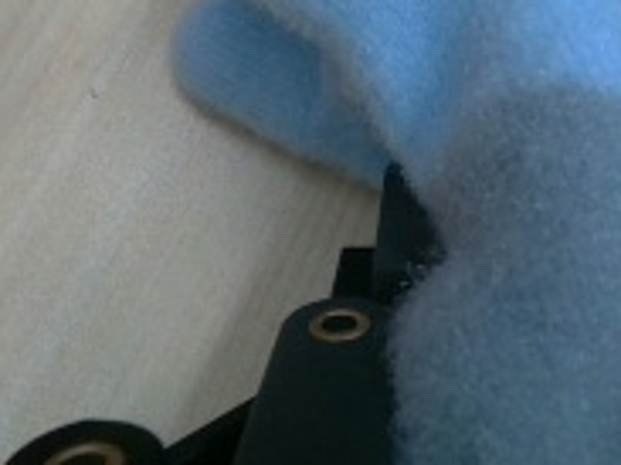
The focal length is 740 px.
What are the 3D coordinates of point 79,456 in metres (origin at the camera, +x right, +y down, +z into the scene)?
(-0.019, 0.019, 0.068)

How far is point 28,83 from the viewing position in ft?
0.408

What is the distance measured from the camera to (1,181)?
0.119 m

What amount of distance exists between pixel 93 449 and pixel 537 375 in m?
0.039

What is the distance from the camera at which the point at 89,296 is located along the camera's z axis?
114 mm

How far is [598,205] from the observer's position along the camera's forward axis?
0.218 ft

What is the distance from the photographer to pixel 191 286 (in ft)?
0.375

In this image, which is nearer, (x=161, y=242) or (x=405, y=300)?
(x=405, y=300)

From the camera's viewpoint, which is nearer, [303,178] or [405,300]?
[405,300]

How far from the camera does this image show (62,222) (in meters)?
0.117

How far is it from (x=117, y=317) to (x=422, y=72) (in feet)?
0.192

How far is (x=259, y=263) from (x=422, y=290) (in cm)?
4.5

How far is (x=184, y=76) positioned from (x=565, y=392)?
0.261 ft

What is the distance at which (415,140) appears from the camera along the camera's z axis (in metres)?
0.082

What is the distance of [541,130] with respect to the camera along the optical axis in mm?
69

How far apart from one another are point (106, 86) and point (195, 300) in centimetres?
3.8

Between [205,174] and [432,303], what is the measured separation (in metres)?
0.058

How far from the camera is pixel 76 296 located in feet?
0.374

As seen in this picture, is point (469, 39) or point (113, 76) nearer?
point (469, 39)

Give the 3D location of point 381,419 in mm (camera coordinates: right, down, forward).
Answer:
(6, 16, 64)

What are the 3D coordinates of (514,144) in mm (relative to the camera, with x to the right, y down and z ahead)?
(20, -9, 70)
